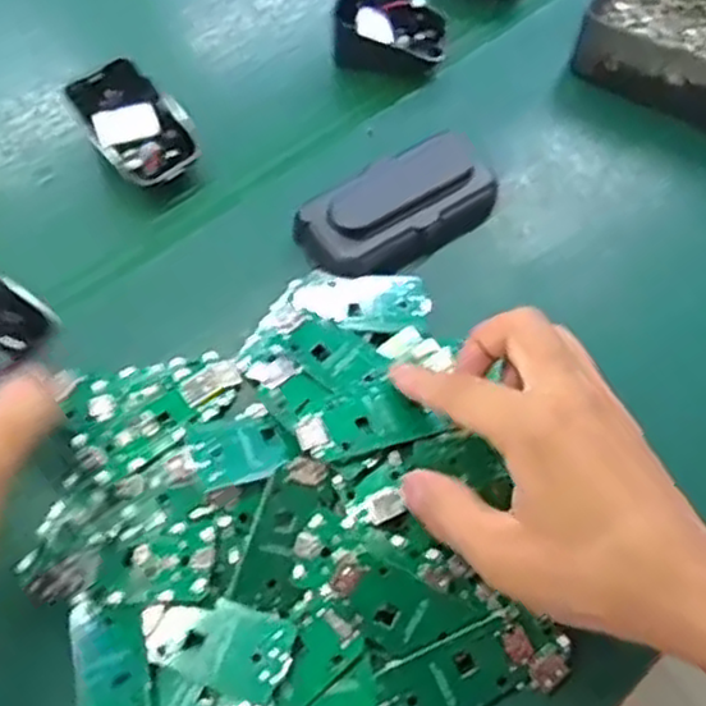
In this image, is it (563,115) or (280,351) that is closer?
(280,351)

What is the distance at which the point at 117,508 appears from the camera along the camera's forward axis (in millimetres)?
370

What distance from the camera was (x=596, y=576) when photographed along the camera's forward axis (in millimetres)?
291

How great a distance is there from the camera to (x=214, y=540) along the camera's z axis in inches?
13.84

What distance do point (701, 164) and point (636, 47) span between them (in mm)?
79

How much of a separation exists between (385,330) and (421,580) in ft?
0.40

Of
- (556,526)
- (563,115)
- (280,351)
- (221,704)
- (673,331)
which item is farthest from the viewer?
(563,115)

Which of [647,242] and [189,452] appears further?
[647,242]

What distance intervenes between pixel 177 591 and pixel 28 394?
0.10 metres

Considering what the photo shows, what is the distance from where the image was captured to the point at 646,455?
12.62 inches

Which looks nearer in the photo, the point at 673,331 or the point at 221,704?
the point at 221,704

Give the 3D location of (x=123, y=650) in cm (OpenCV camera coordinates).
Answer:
(-8.8, 11.5, 34.0)

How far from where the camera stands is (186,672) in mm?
336

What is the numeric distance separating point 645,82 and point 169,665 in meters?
0.40

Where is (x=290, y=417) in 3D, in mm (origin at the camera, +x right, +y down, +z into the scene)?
(-26, 28, 376)

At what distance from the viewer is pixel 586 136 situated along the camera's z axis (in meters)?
0.48

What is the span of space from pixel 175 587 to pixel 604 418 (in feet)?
0.59

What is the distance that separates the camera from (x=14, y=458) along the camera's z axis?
294 mm

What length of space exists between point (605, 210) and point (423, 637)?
0.817ft

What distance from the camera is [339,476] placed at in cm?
36.6

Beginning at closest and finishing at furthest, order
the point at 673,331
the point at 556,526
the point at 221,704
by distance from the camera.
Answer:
the point at 556,526, the point at 221,704, the point at 673,331

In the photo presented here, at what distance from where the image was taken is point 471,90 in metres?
0.52

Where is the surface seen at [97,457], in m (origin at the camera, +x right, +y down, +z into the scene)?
(-0.108, 0.044, 0.372)
